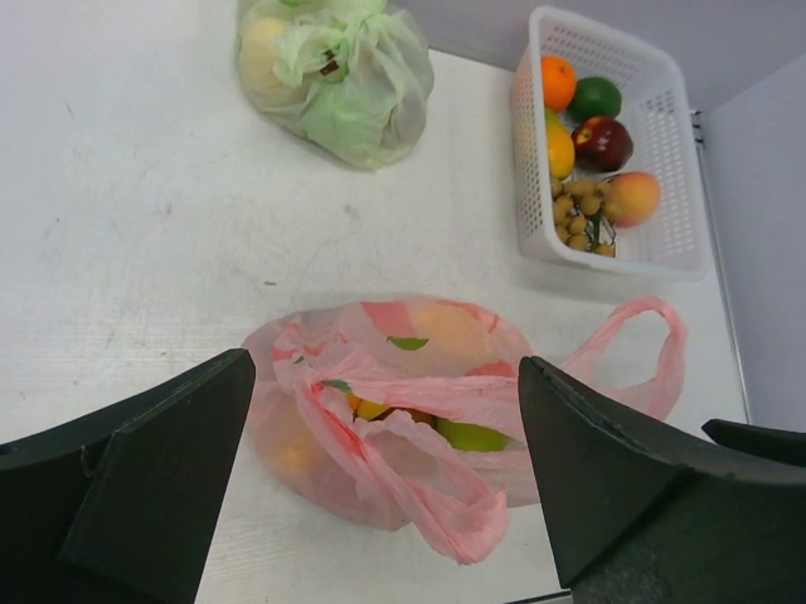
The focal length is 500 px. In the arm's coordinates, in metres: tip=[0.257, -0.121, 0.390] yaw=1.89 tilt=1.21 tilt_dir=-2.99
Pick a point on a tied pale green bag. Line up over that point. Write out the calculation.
Tied pale green bag: at (339, 74)
Spot straight below the gripper: (247, 425)
Gap right in the image ~ 0.047 m
Gap up in the image ~ 0.347 m
Image right, in the arm's axes = (cos(yaw), sin(yaw)) = (cos(1.89), sin(1.89)) = (-0.314, 0.949)
Image up, in the arm's axes = (-sin(yaw), cos(yaw)) = (-0.949, -0.314)
Move = gap right * image right + gap up * image up = 0.047 * (-0.314, 0.949) + 0.347 * (-0.949, -0.314) = (-0.344, -0.064) m
Goal = tip + move = (0.257, -0.121) + (-0.344, -0.064) = (-0.087, -0.185) m
Distance to move = sqrt((-0.344)**2 + (-0.064)**2) = 0.350 m
Lined up before moving (within 0.02 m)? 0.350 >= 0.02, so no
